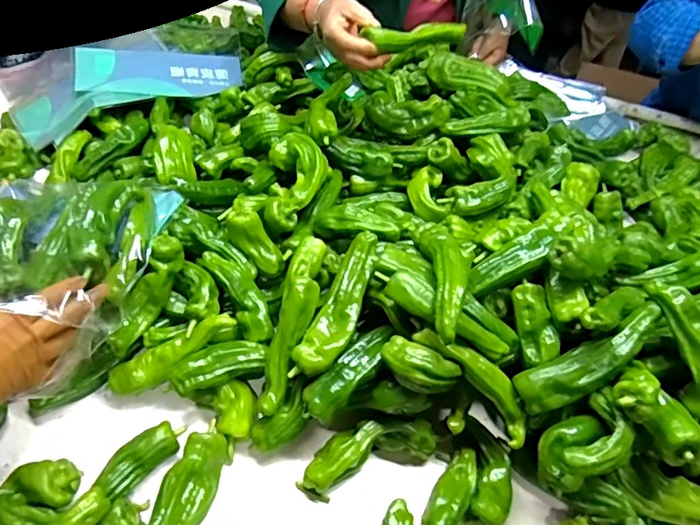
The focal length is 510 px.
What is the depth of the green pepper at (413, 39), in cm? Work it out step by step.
Edges: (360, 35), (467, 29)
True size ≈ 13.9 cm
Size in the image = √((467 - 360)² + (35 - 29)²) = 107 px
Distance from the camera = focal length · true size / size in the image = 510 · 13.9 / 107 = 66.3 cm
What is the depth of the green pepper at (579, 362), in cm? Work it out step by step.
Edges: (519, 395), (661, 316)
True size ≈ 15.9 cm
Size in the image = √((661 - 519)² + (395 - 316)²) = 162 px
Distance from the camera = focal length · true size / size in the image = 510 · 15.9 / 162 = 50.1 cm
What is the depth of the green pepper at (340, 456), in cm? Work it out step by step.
Edges: (376, 421), (305, 493)
True size ≈ 10.6 cm
Size in the image = √((376 - 305)² + (493 - 421)²) = 101 px
Distance from the camera = focal length · true size / size in the image = 510 · 10.6 / 101 = 53.5 cm
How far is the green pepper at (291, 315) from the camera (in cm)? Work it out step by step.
Edges: (313, 236), (271, 414)
True size ≈ 19.9 cm
Size in the image = √((313 - 271)² + (414 - 236)²) = 183 px
Distance from the camera = focal length · true size / size in the image = 510 · 19.9 / 183 = 55.5 cm
